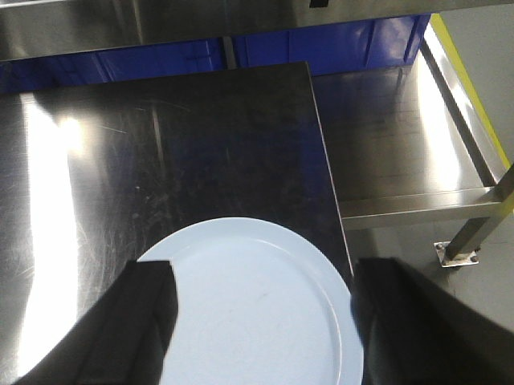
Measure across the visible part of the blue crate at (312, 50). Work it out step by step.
True size ≈ 43.1 cm
Endpoints: (237, 59), (420, 38)
Size in pixels = √((420 - 237)² + (59 - 38)²) = 184 px
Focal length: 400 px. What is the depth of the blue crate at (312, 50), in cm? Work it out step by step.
Distance = focal length · true size / size in pixels = 400 · 43.1 / 184 = 93.7 cm
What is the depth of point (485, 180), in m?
0.80
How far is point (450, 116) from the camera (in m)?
0.92
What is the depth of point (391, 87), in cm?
99.0
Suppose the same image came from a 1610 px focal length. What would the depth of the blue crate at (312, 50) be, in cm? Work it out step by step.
Distance = focal length · true size / size in pixels = 1610 · 43.1 / 184 = 377.1 cm
